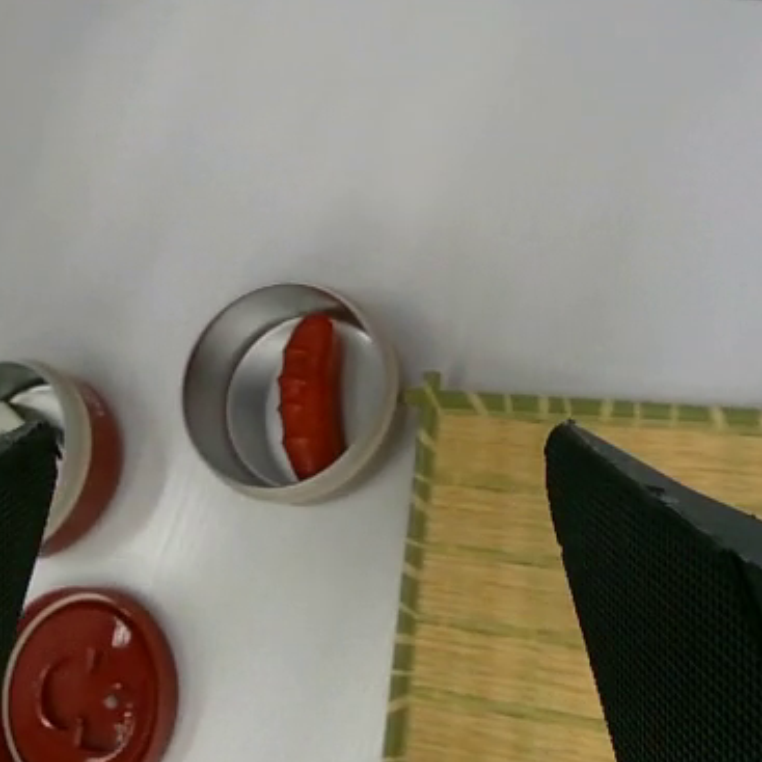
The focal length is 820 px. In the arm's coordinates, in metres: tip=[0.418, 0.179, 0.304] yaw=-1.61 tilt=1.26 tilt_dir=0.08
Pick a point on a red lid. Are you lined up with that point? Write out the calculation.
Red lid: at (88, 713)
Where the gripper would land, going straight down: (494, 562)
Error right in the picture ≈ -0.228 m
Error up in the picture ≈ -0.074 m
Picture right, in the arm's axes = (cos(yaw), sin(yaw)) = (cos(-1.61), sin(-1.61)) = (-0.039, -0.999)
Picture up, in the arm's axes = (-sin(yaw), cos(yaw)) = (0.999, -0.039)
Move = error right · picture right + error up · picture up = -0.228 · (-0.039, -0.999) + (-0.074) · (0.999, -0.039) = (-0.065, 0.231) m
Goal = tip + move = (0.418, 0.179) + (-0.065, 0.231) = (0.353, 0.410) m
Length of the move = √((-0.065)² + 0.231²) = 0.240 m
Lined up (within 0.02 m)? 0.240 ≥ 0.02, so no
